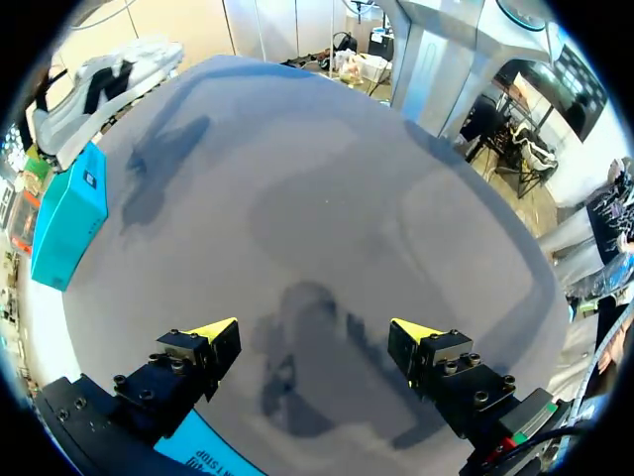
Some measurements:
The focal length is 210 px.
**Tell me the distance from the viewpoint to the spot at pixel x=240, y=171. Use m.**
About 0.32 metres.

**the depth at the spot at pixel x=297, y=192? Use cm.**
About 30 centimetres.

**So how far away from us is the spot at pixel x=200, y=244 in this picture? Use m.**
About 0.27 metres.

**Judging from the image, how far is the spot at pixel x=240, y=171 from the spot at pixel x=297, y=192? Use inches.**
About 4 inches.

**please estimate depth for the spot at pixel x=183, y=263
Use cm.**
About 26 centimetres.

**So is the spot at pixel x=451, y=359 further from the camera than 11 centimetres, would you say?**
No.

